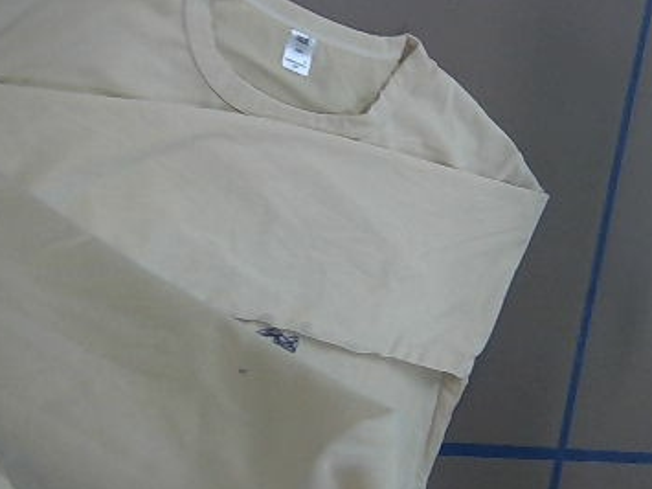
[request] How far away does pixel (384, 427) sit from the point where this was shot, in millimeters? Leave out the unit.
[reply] 218
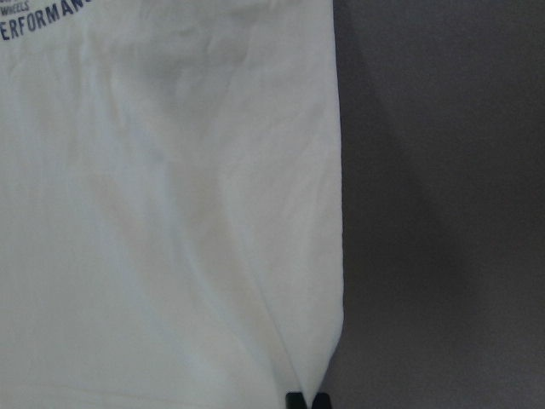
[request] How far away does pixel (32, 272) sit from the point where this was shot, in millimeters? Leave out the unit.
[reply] 257
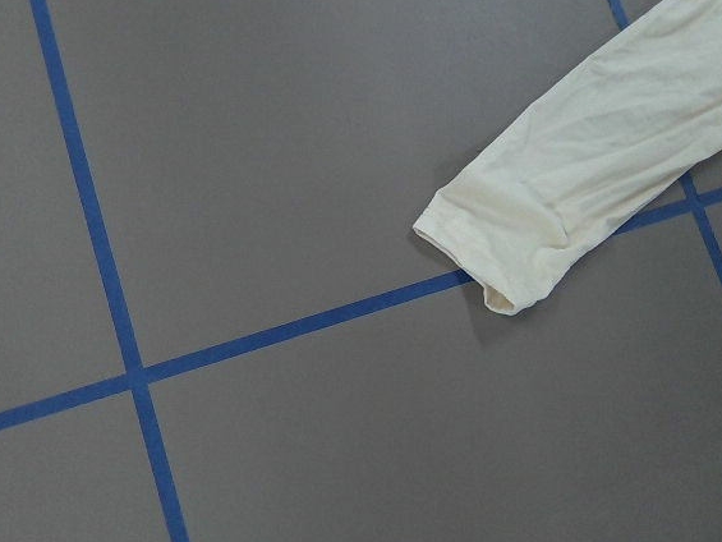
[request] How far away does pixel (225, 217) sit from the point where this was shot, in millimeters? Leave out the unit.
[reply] 381
